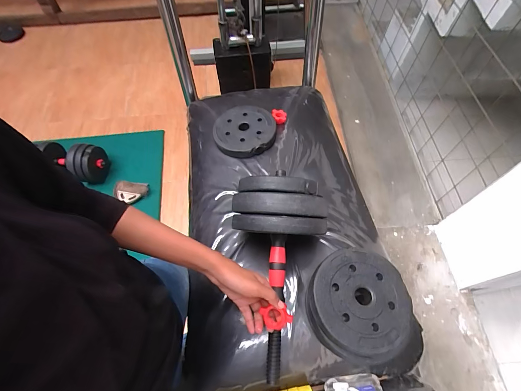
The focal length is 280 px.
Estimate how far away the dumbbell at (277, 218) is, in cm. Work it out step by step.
Edges: (276, 171), (276, 384)
Physical span ≈ 37.9 cm
Apparent span = 384 - 171 = 213 px
Distance = focal length * physical span / apparent span = 280 * 37.9 / 213 = 49.8 cm
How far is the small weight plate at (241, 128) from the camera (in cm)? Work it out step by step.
Edges: (212, 131), (276, 131)
Physical span ≈ 17.7 cm
Apparent span = 276 - 212 = 64 px
Distance = focal length * physical span / apparent span = 280 * 17.7 / 64 = 77.4 cm
